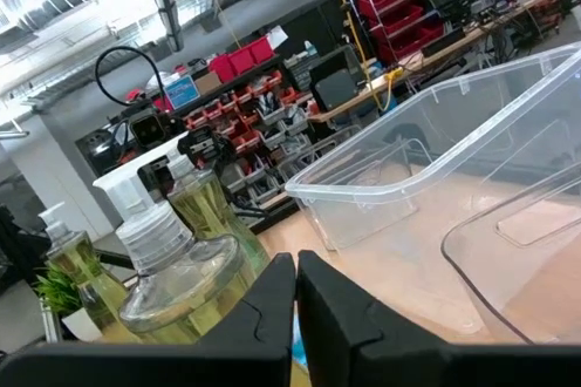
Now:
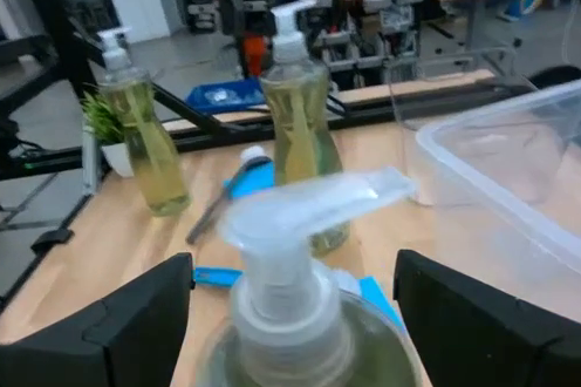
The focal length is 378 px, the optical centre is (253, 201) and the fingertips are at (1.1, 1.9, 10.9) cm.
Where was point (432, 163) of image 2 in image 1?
[306, 200]
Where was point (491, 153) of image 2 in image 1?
[348, 182]
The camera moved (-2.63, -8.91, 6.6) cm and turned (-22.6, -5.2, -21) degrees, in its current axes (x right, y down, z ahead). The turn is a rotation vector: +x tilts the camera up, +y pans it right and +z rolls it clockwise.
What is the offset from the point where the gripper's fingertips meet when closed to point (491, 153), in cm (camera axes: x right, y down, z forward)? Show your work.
Same point in image 1: (348, 182)
Lens distortion: small
Corrected for the turn = (348, 182) rotated by (22.6, 5.2, 21) degrees = (425, 70)
Shift in y = 70 - 153 = -83 px
Pixels from centre = 70 - 201 = -131 px
Depth = (focal length * move down - pixels from centre * move ahead) / shift = (378 * (-8.91) - (-131) * 6.6) / (-83) = (-3367.98 - (-864.6)) / (-83) = -2503.38 / (-83) = 30.2 cm
Right of the camera ~ 19.2 cm
Down from the camera ~ -3.9 cm
Offset = (right, down, depth) - fingertips = (19.2, -3.9, 30.2) - (1.1, 1.9, 10.9) = (18.1, -5.8, 19.3) cm
Would closing now pinch that exact spot? no
